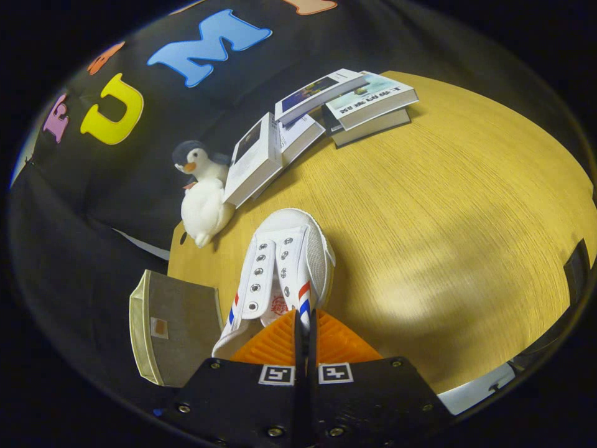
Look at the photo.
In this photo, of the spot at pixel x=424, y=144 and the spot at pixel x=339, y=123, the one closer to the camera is the spot at pixel x=424, y=144.
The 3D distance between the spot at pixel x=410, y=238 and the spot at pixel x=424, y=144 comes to 173 millimetres.
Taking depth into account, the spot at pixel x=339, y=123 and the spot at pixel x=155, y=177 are 789 millimetres apart.
